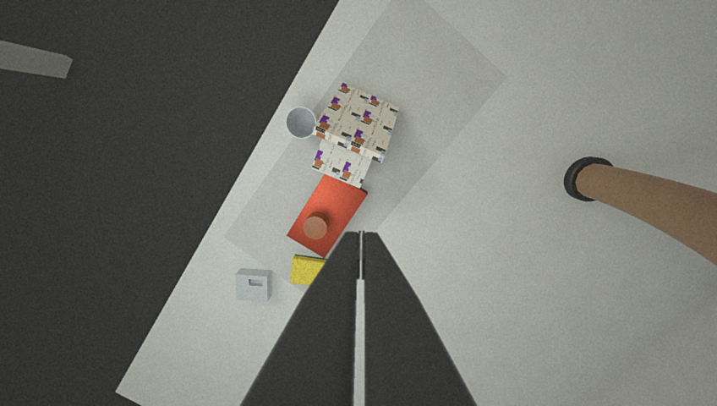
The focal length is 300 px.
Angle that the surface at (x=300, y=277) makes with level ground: 0°
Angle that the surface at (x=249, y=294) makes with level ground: 0°
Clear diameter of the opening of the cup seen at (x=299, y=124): 2.1 in
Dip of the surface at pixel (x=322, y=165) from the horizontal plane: 0°
